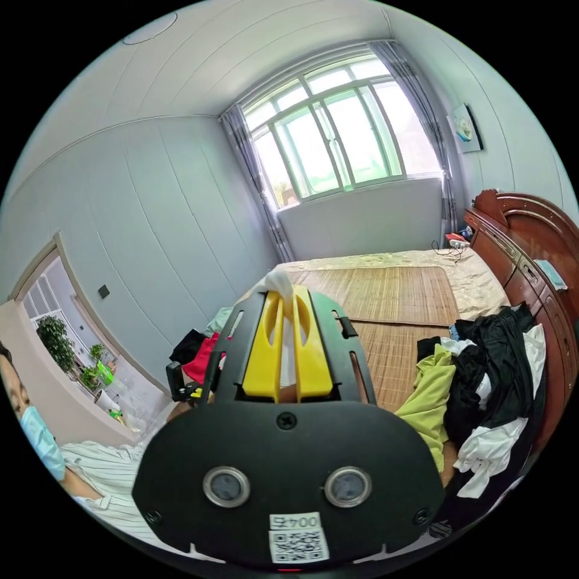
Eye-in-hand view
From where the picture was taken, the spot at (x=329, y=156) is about 1.7 m away.
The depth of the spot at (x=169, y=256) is 1.6 m.
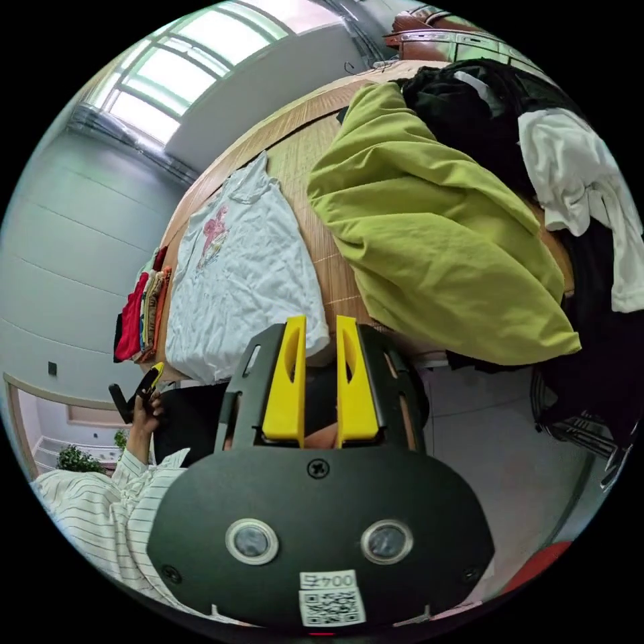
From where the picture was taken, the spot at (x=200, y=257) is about 0.5 m away.
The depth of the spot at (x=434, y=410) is 0.7 m.
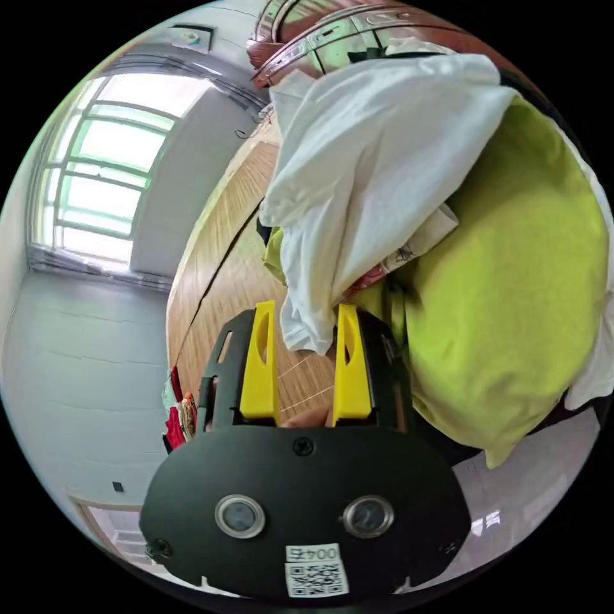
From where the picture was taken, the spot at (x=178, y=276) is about 1.3 m away.
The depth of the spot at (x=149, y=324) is 1.8 m.
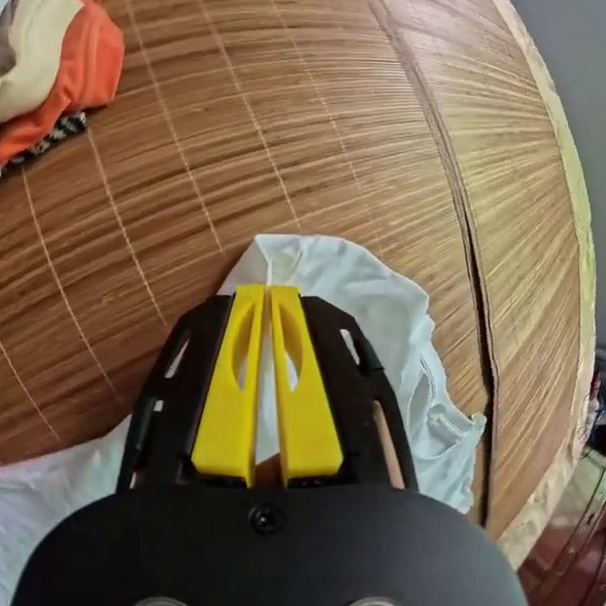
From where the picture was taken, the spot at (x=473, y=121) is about 0.3 m away.
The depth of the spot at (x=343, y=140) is 0.2 m.
